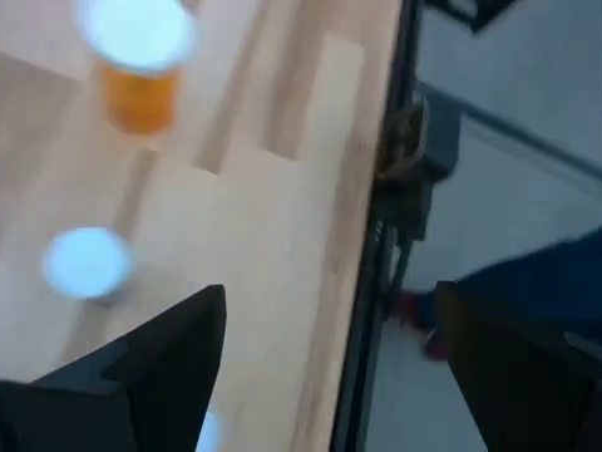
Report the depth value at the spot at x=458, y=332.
About 3.7 in
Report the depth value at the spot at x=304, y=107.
About 10.7 in
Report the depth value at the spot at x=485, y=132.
About 63.1 in
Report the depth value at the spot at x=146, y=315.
About 8.0 in
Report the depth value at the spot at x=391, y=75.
About 12.2 in
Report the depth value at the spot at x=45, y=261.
About 7.5 in
